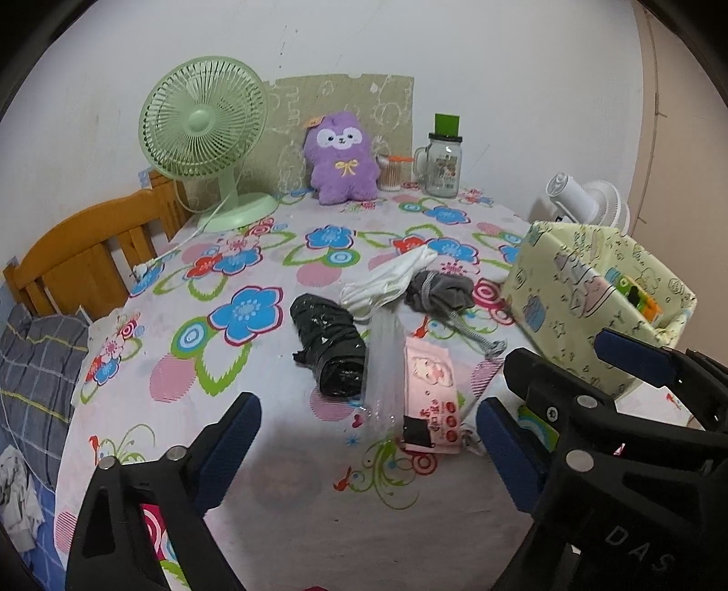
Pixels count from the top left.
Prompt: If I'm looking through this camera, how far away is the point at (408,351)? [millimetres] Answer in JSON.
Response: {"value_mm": 206}

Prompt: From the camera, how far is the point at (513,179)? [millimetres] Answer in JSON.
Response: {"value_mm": 680}

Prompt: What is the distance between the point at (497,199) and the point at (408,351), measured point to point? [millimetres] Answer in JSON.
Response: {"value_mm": 729}

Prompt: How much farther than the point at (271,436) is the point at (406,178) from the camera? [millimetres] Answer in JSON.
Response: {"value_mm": 433}

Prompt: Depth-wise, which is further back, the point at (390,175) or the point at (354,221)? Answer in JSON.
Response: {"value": "point at (390,175)"}

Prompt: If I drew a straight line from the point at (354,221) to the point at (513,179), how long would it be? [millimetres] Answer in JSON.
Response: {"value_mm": 576}

